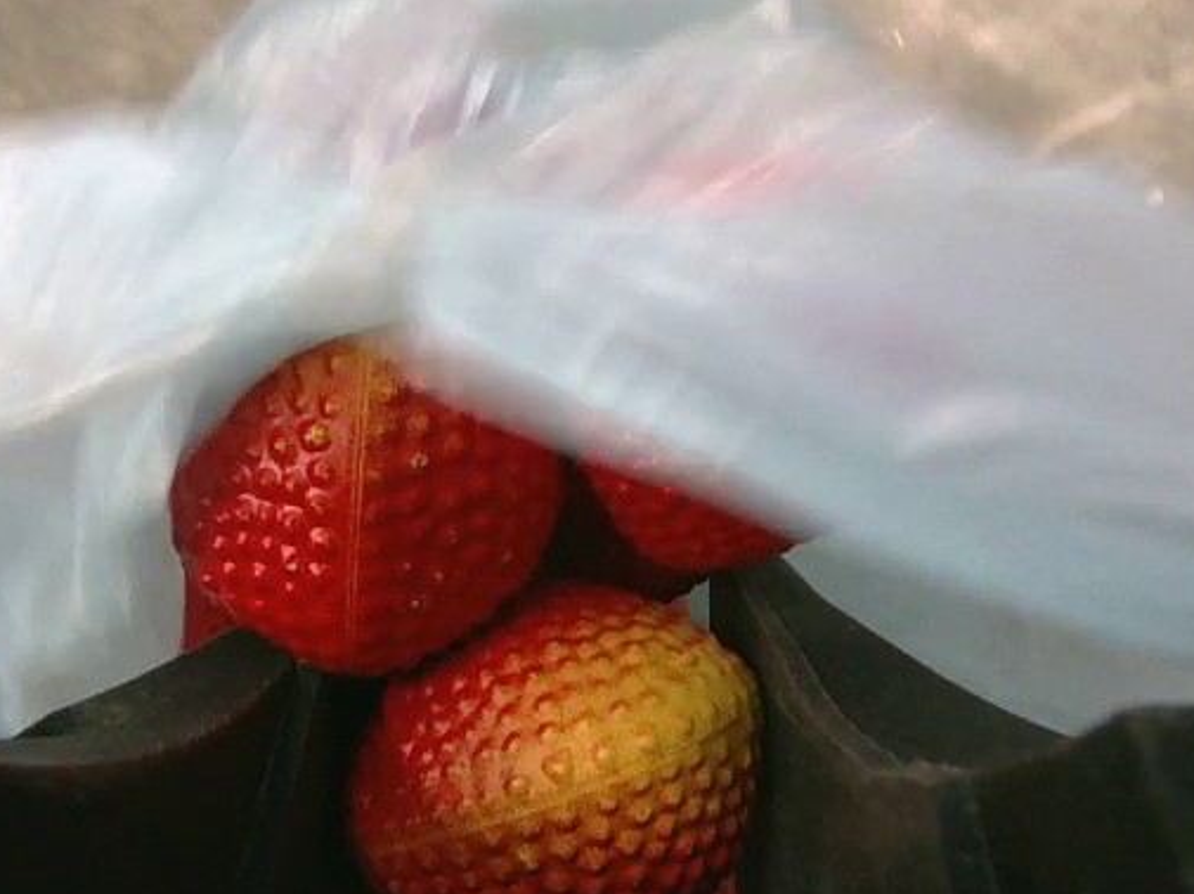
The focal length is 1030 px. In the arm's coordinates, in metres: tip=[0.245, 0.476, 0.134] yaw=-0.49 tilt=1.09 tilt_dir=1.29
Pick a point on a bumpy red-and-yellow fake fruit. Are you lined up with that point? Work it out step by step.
Bumpy red-and-yellow fake fruit: pixel (563, 769)
Spot straight below the gripper: (575, 535)
Gap right in the picture ≈ 0.023 m
Gap up in the picture ≈ -0.023 m
Picture right, in the arm's axes = (cos(yaw), sin(yaw)) = (cos(-0.49), sin(-0.49)) = (0.882, -0.471)
Picture up, in the arm's axes = (-sin(yaw), cos(yaw)) = (0.471, 0.882)
Move = gap right · picture right + gap up · picture up = 0.023 · (0.882, -0.471) + (-0.023) · (0.471, 0.882) = (0.009, -0.031) m
New position = tip + move = (0.245, 0.476) + (0.009, -0.031) = (0.254, 0.445) m
Length of the move = √(0.009² + (-0.031)²) = 0.032 m
Lined up (within 0.02 m)? 0.032 ≥ 0.02, so no
